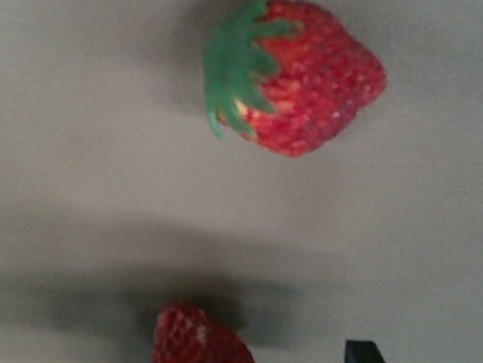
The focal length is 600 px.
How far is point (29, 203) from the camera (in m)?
0.149
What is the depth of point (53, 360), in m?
0.171
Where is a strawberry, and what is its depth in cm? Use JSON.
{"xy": [291, 79], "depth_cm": 10.8}
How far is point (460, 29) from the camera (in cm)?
13.0
